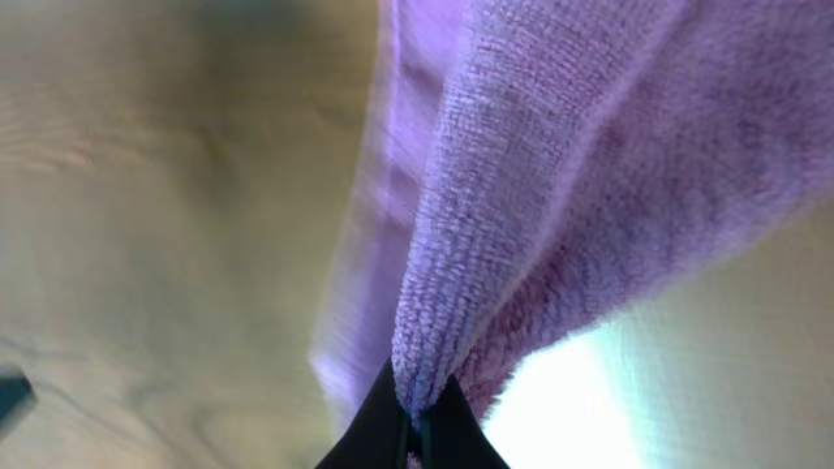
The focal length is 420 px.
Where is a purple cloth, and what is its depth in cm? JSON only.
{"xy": [601, 130], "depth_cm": 15.0}
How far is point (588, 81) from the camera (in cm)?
14.8
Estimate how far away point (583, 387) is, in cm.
18.2
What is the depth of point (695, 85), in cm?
13.6
